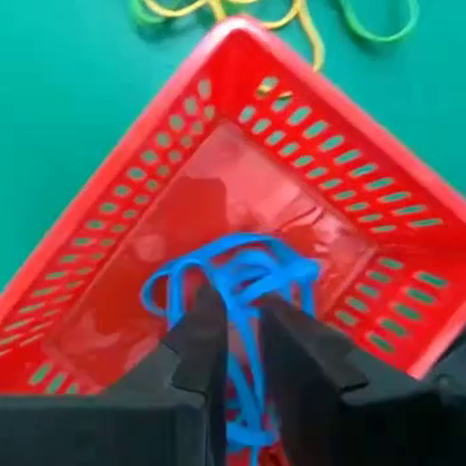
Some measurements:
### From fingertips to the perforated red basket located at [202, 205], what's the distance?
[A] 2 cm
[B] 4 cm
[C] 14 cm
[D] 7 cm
D

